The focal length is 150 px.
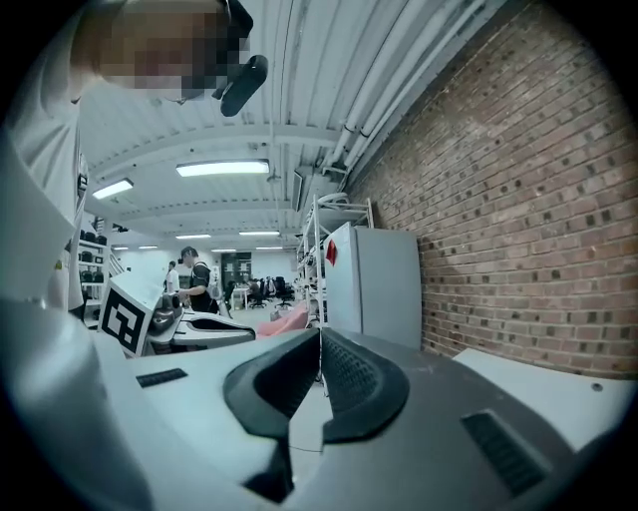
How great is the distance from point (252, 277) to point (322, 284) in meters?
3.307

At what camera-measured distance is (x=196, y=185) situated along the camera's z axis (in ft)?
7.055

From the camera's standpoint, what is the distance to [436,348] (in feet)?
2.597

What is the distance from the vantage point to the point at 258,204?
3.047 m

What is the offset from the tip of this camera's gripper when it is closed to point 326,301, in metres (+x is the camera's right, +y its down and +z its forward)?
(0.047, 0.352, 1.146)

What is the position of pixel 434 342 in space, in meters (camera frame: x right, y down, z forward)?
(0.787, 0.619, 0.819)

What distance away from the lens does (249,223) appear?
370.2cm

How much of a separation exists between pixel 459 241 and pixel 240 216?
154.82 inches

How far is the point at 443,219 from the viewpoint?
0.790 meters

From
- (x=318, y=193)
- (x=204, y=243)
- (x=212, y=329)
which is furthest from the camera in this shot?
(x=204, y=243)

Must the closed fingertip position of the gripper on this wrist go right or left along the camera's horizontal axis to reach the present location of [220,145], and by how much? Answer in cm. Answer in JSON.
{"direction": "left", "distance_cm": 130.0}

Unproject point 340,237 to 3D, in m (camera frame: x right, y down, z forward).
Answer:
(0.114, -0.107, 0.906)

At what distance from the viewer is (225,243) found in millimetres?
3924

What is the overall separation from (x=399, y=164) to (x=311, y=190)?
58.06 inches

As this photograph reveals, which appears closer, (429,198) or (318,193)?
(429,198)

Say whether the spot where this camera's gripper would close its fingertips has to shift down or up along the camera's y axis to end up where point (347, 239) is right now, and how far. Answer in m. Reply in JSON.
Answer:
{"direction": "up", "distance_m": 0.139}

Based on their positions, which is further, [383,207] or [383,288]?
[383,207]

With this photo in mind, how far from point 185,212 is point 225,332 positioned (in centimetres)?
401.2

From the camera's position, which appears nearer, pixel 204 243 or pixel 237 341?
pixel 237 341

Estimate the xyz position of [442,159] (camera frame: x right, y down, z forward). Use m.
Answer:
(0.773, -0.614, 0.715)

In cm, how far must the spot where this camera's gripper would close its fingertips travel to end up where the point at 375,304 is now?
79.5

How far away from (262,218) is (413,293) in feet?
11.691

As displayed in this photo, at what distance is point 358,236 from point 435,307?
73.3 centimetres

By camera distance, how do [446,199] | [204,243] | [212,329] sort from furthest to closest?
[204,243]
[446,199]
[212,329]

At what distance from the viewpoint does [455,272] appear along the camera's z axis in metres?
0.720

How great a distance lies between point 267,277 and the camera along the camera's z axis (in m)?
4.063

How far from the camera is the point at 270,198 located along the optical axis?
302.1 cm
